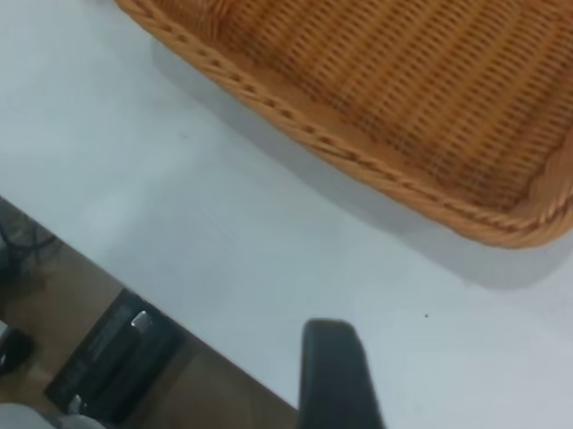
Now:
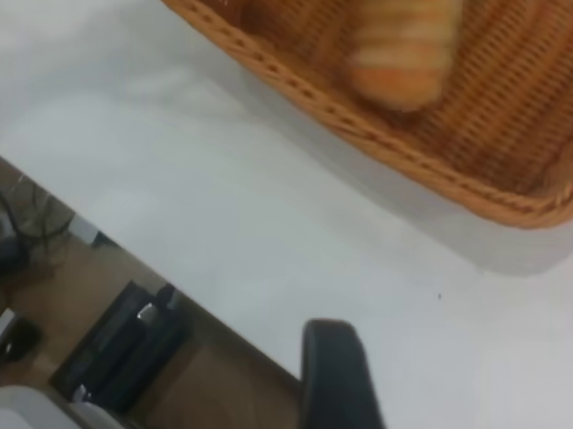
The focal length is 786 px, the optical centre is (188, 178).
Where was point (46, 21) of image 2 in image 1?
[22, 40]
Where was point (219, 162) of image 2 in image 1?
[201, 181]
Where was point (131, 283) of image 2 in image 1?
[124, 291]
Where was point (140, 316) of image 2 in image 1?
[134, 324]
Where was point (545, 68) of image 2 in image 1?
[526, 77]
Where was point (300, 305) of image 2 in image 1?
[286, 325]
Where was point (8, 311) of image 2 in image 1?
[0, 324]
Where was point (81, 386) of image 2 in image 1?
[76, 397]
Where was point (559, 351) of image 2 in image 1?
[549, 367]
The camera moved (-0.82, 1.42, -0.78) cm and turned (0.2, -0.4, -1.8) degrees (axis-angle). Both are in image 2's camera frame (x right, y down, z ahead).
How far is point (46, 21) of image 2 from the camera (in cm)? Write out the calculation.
In image 1: (22, 40)
Lens distortion: small
Corrected for the turn = (22, 40) rotated by (-0.2, 0.4, 1.8) degrees = (32, 38)
Parallax in y = 38 - 21 = 17 px
Pixels from centre = 38 - 178 = -140 px
Depth = (focal length * move down - pixels from centre * move ahead) / parallax = (786 * 1.42 - (-140) * (-0.78)) / 17 = (1116.12 - 109.2) / 17 = 1006.92 / 17 = 59.2 cm
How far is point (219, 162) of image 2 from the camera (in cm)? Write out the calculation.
In image 1: (201, 181)
Lens distortion: small
Corrected for the turn = (201, 181) rotated by (-0.2, 0.4, 1.8) degrees = (206, 184)
Parallax in y = 184 - 162 = 22 px
Pixels from centre = 184 - 178 = 6 px
Depth = (focal length * move down - pixels from centre * move ahead) / parallax = (786 * 1.42 - 6 * (-0.78)) / 22 = (1116.12 - (-4.68)) / 22 = 1120.8 / 22 = 50.9 cm
